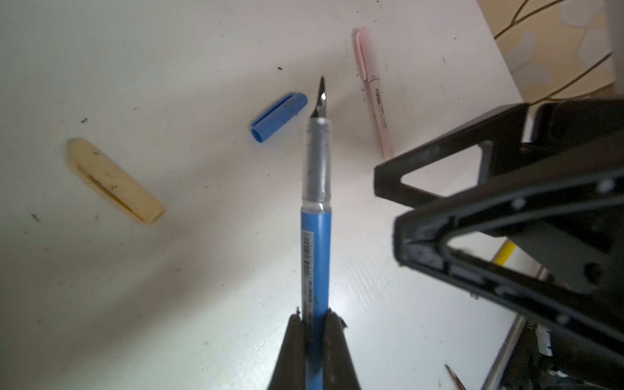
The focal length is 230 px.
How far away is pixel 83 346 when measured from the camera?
12.6cm

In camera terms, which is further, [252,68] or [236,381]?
[252,68]

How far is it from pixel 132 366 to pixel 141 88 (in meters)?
0.164

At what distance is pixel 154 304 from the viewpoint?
0.464 feet

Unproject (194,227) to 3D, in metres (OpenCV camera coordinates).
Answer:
(-0.081, 0.021, 0.158)

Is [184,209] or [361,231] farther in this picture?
[361,231]

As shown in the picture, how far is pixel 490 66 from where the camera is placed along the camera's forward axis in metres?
0.372

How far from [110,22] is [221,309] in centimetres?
19.9

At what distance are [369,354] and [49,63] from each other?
0.297 m

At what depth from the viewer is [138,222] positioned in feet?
0.477

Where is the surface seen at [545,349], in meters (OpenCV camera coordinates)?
(0.280, 0.173, 0.268)

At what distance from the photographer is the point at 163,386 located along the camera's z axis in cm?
13.6

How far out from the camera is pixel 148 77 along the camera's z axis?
163 millimetres

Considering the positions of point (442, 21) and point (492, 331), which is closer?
point (492, 331)

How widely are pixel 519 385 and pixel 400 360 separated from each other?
165 millimetres

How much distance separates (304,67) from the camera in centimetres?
21.9

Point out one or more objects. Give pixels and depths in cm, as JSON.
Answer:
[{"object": "short blue tubular cap", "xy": [278, 115], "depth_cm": 18.8}, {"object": "slim blue plastic pen", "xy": [315, 255], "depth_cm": 8.4}]

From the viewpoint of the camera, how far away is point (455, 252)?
0.069 metres
